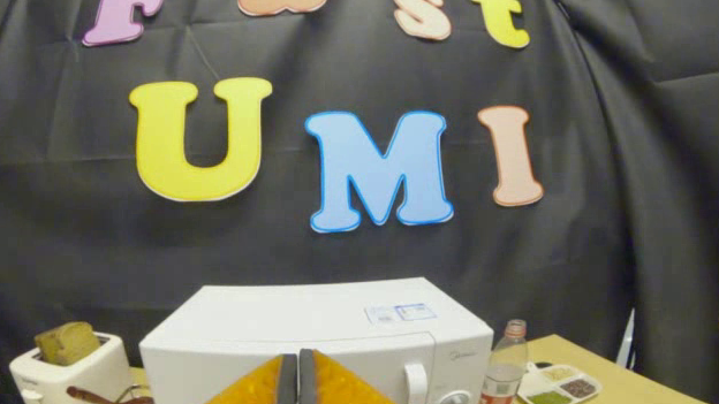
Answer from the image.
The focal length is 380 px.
From the lens, pixel 354,385 is about 11.5 centimeters away.
A string stretched from pixel 45,82 to pixel 272,1 would measure 72.1 centimeters.
The distance separating pixel 85,350 and pixel 354,385 is roughly 64.3 centimeters.
Of the two, pixel 257,359 and pixel 313,7, the farther is pixel 313,7.
Looking through the camera, pixel 85,350 is about 47.5 centimeters away.
The depth of pixel 45,82 is 68.3 centimeters.
Pixel 272,1 appears at a camera distance of 92.7 centimeters.
The vector from pixel 257,359 to pixel 543,252 has a length of 89.4 centimeters.
